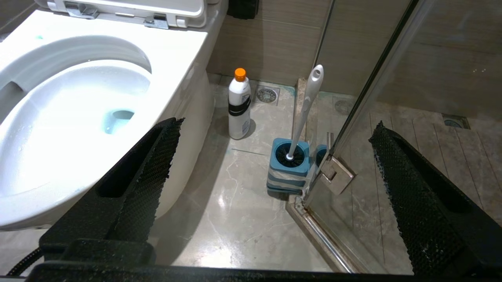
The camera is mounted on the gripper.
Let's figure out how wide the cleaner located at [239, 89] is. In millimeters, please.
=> Around 71 millimeters
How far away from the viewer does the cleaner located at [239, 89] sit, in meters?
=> Around 0.721 meters
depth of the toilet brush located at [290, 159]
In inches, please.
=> Around 26.3 inches
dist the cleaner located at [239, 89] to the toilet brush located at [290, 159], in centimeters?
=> Around 24.4 centimeters
